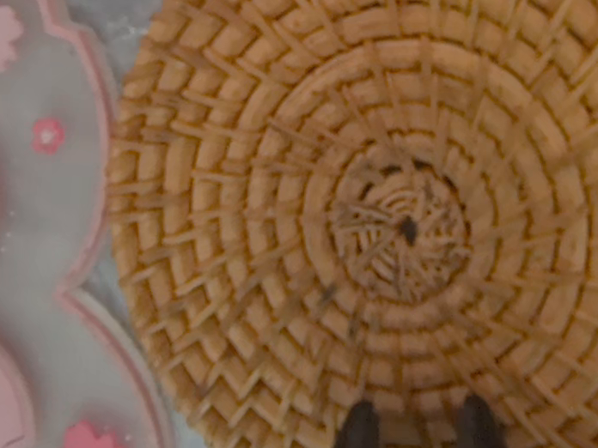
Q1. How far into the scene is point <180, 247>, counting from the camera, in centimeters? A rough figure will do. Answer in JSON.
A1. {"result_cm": 11}

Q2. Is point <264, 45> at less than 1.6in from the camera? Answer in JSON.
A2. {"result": false}

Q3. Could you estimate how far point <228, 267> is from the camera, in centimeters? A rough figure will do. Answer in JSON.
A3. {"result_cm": 11}

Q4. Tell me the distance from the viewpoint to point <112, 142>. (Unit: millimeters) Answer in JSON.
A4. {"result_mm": 108}

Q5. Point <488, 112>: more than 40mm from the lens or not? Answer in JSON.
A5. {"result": true}

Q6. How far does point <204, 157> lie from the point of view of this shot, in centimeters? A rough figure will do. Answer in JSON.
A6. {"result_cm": 10}

